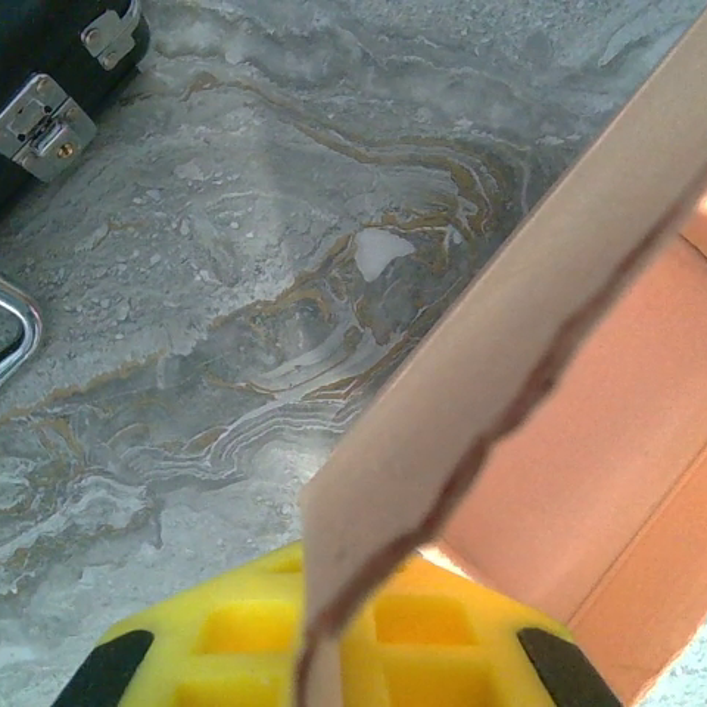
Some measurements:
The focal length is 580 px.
(1) Name the horizontal side of the metal latch at column 43, row 128, as seen in the picture, where the gripper is.
Solution: right
(2) In this photo, is the gripper on the right or the left side of the paper box at column 579, row 435?
Solution: left
(3) In the image, is the metal latch at column 43, row 128 up or down from the paper box at column 579, row 435?
Solution: up
